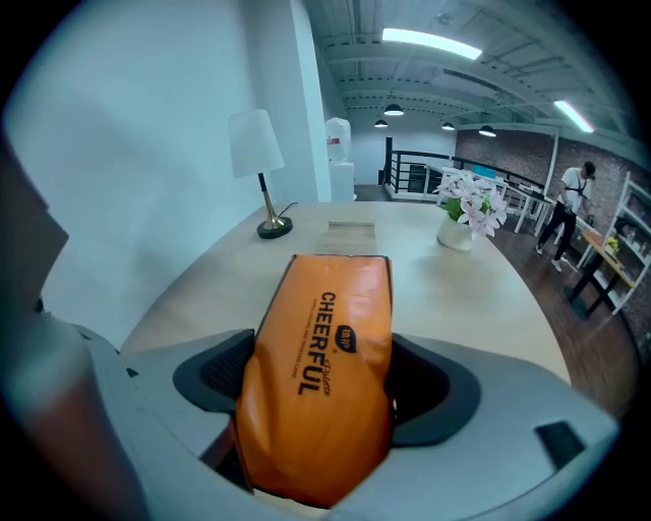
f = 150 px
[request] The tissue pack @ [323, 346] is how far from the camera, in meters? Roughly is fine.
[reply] 0.08 meters
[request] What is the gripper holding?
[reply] An orange package with dark lettering
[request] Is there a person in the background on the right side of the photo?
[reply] Yes, there is.
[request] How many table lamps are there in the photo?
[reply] There is one table lamp.
